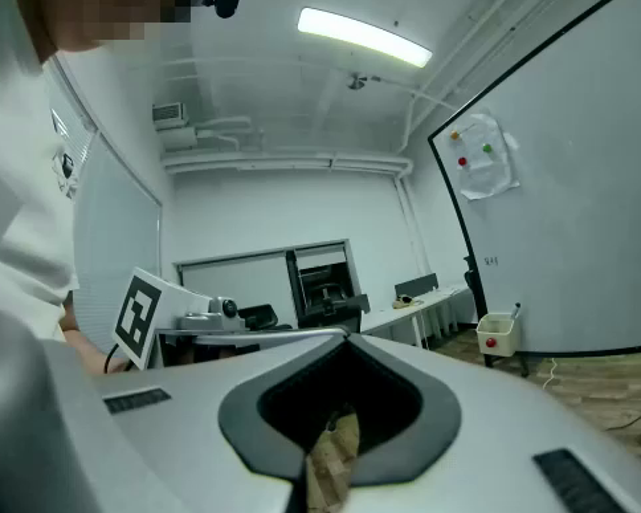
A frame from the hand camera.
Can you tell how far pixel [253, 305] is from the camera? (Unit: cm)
238.5
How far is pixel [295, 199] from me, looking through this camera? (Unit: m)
2.678
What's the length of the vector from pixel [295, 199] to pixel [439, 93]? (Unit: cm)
246.8
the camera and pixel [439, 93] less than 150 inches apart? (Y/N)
Y
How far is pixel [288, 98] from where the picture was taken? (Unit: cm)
215.4
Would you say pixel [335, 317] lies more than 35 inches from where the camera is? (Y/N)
Y
